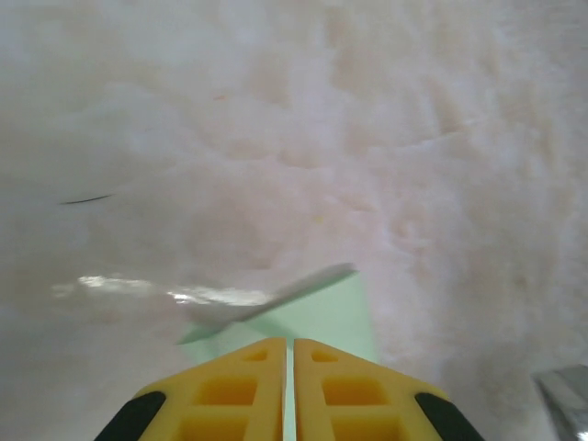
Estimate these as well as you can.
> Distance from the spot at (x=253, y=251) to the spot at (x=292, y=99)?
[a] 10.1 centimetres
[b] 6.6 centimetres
b
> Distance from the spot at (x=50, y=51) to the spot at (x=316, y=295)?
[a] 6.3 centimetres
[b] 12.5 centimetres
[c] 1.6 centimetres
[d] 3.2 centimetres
b
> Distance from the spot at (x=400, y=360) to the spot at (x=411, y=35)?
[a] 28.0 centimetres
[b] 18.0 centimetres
b
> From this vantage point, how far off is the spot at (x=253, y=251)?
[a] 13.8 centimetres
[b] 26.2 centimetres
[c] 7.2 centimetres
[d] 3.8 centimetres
a
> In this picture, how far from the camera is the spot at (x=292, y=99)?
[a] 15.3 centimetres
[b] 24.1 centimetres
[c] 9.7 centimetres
a
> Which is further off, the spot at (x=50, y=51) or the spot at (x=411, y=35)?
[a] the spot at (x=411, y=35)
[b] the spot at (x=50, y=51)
a
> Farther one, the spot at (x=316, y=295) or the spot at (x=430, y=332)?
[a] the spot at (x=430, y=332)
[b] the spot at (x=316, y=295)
a
